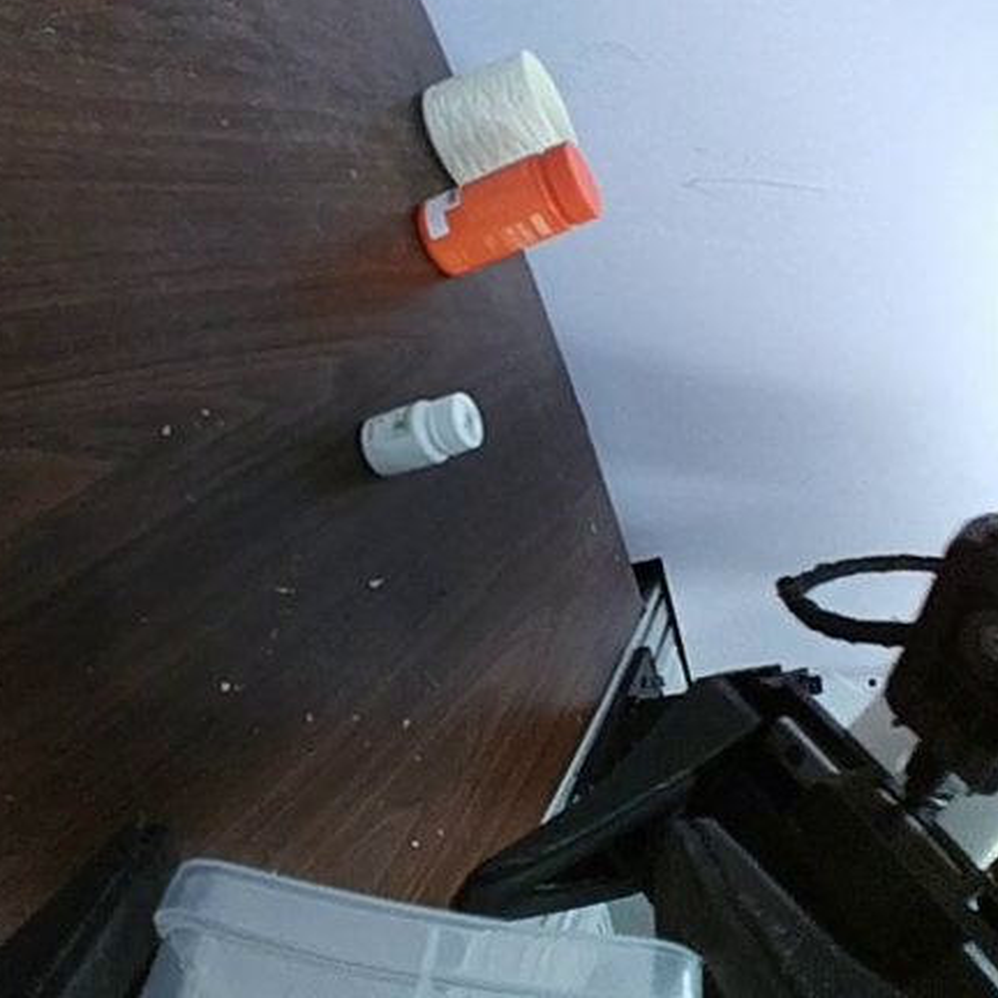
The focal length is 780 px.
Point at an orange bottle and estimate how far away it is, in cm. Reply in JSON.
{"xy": [537, 199], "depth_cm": 43.4}
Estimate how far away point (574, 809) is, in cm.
14.6
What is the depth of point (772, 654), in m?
0.701
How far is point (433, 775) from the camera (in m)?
0.339
